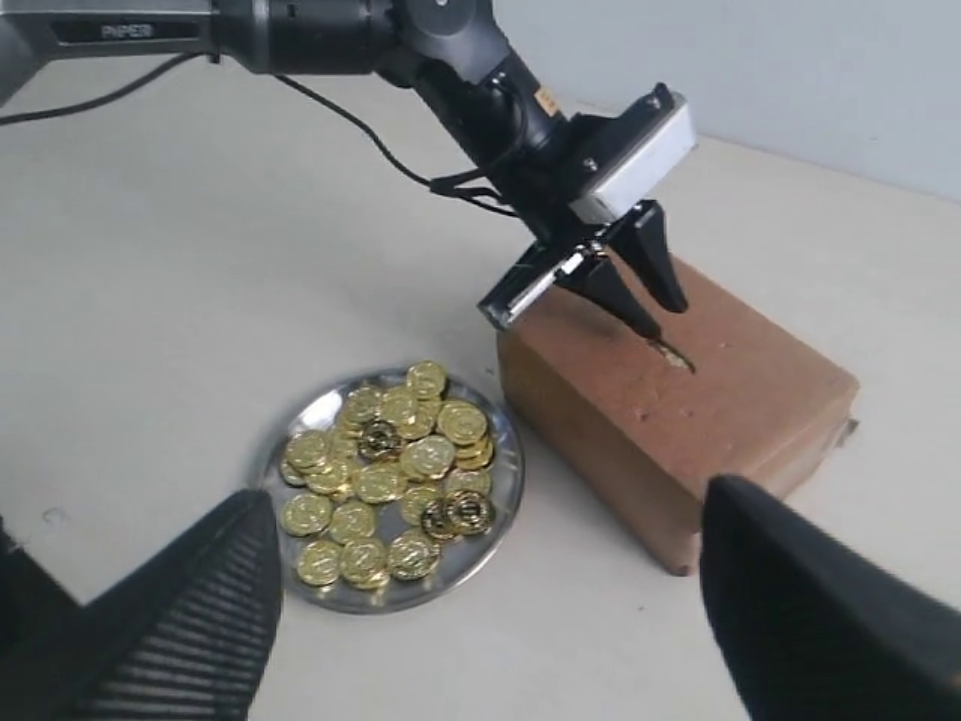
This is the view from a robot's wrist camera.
Query: How far from the tips of my gripper is the plate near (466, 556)? Report lengths in centimeters. Number only.
Result: 41.5
